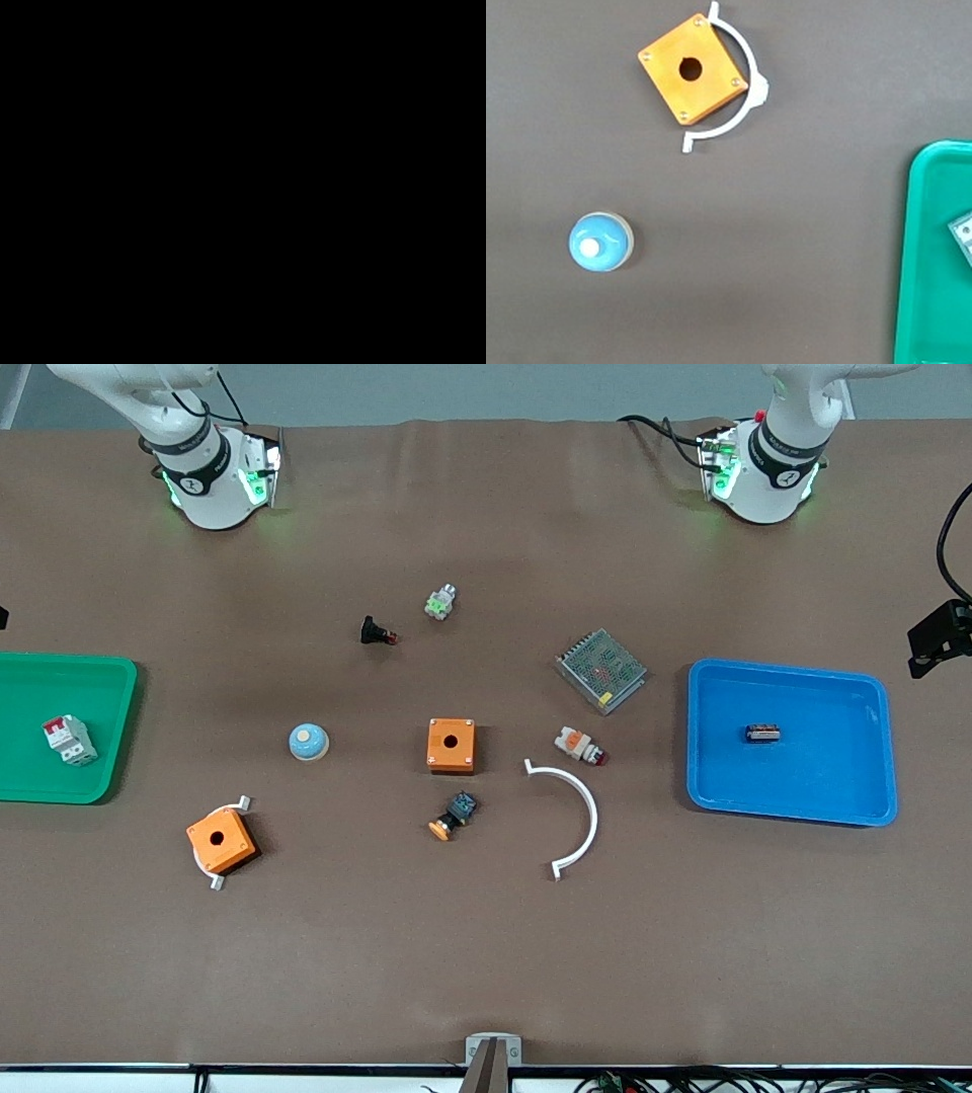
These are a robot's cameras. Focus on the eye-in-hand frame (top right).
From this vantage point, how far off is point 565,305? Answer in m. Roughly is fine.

approximately 0.67 m

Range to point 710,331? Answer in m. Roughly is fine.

approximately 0.64 m

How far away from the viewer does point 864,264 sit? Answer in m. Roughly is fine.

approximately 0.61 m

